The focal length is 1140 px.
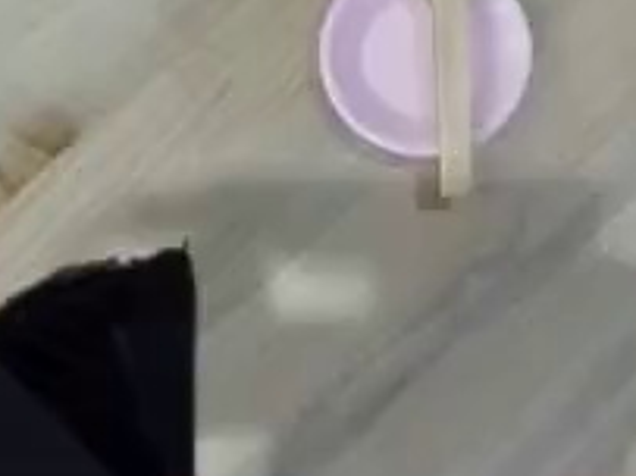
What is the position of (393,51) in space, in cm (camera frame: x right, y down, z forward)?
(2.8, -7.2, 44.3)

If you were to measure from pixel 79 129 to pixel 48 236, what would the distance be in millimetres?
44

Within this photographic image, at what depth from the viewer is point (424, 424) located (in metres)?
0.44

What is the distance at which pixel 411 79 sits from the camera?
442mm

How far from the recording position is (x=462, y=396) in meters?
0.44

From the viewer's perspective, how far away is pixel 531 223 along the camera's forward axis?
0.45 metres

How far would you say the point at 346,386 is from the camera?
44.0cm

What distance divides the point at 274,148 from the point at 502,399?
128 mm

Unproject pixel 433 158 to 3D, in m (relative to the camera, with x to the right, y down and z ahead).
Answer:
(0.043, -0.031, 0.441)

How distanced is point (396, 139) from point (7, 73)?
155 mm

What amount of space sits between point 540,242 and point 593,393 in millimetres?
59

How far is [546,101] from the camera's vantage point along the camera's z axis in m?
0.45

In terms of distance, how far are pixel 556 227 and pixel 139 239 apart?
0.523 ft

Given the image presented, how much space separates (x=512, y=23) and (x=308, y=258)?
11.7 cm

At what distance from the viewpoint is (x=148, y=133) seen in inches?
17.42

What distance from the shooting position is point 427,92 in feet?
1.45

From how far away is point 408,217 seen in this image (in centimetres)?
44.4

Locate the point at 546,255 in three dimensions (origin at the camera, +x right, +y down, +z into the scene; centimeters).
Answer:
(8.6, 0.6, 44.5)
